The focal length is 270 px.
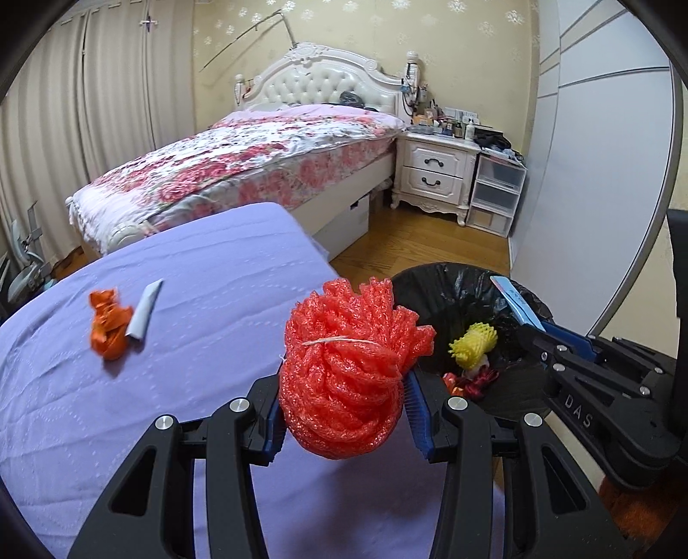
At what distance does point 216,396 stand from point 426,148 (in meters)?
1.719

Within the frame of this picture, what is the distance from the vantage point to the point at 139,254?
0.946 ft

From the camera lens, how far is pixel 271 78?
6.110ft

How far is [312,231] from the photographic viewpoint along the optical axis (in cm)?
107.2

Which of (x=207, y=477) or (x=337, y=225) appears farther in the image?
(x=337, y=225)

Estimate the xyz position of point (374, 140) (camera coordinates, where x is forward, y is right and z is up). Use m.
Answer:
(1.241, 0.142, 0.786)

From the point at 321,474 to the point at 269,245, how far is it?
239 mm

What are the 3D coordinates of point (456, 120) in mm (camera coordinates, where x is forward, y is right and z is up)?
(1532, 797, 1241)

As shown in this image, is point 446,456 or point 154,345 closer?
point 446,456

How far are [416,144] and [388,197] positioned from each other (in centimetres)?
45.8

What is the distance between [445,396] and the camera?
0.257ft

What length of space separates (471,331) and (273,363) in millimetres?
309

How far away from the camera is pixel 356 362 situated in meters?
0.078

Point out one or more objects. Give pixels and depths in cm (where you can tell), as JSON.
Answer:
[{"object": "floral cover", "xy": [257, 158], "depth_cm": 69.9}, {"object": "grey wardrobe door", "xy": [602, 193]}, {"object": "orange crumpled wrapper", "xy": [109, 329]}, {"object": "white nightstand", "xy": [434, 171], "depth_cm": 152.0}, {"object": "small white packet", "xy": [143, 313], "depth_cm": 19.7}, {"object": "red foam net ball", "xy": [351, 369]}]

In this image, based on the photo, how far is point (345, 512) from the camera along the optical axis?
10.2 cm

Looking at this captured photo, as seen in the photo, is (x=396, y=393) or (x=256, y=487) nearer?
(x=396, y=393)

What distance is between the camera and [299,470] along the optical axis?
12.0 centimetres

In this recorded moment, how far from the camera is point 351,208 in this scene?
4.383 ft
